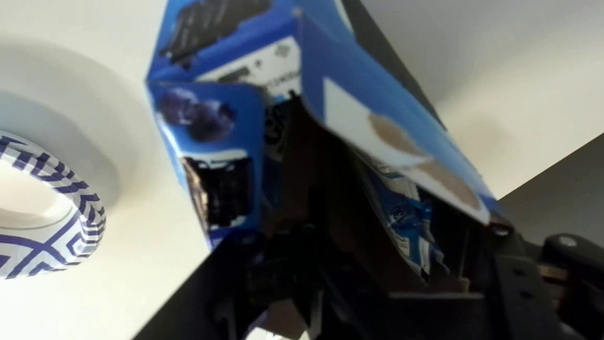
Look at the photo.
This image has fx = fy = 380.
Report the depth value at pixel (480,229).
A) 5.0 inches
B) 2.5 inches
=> A
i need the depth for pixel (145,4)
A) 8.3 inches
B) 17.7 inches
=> A
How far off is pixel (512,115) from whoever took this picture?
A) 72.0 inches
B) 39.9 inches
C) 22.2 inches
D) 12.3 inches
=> D
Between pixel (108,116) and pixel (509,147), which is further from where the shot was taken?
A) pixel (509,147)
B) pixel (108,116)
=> A
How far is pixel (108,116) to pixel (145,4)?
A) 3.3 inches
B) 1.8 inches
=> A
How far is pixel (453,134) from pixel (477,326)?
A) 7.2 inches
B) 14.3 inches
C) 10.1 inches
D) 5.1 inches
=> C
